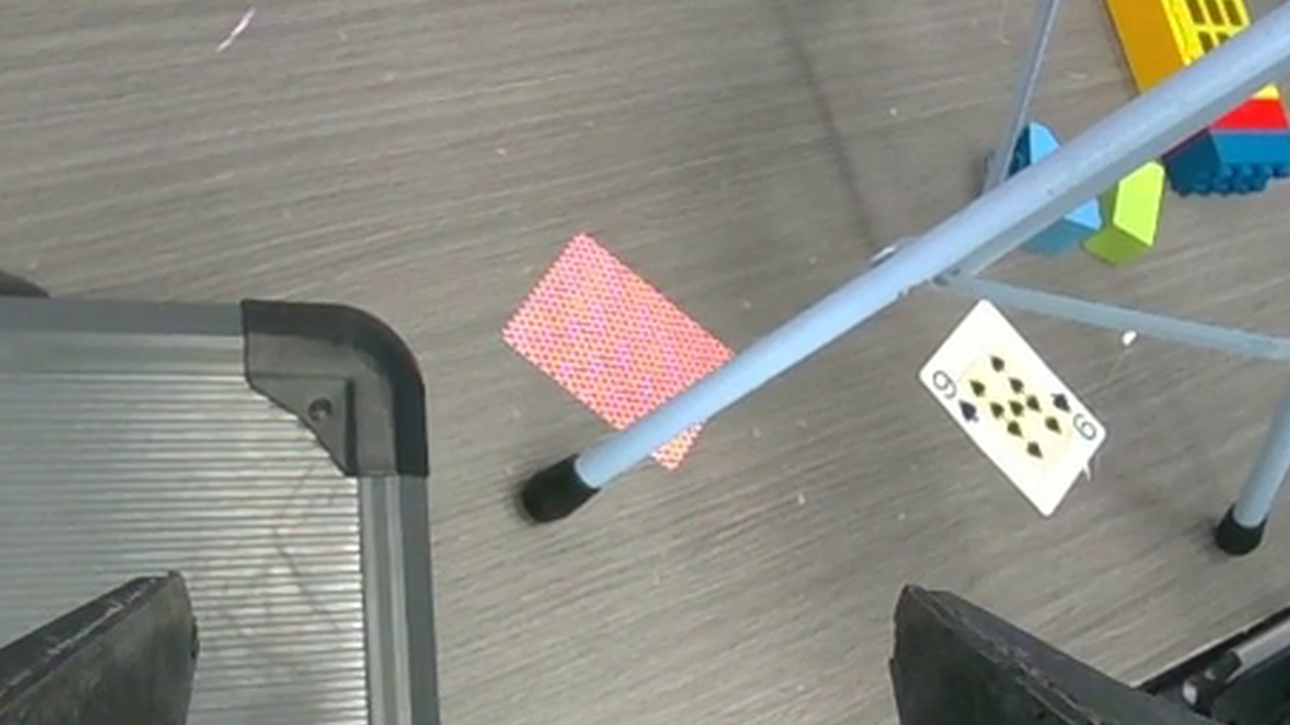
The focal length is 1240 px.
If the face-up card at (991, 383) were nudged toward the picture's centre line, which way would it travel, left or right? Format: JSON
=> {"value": "left"}
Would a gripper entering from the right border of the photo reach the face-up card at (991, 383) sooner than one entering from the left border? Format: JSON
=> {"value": "yes"}
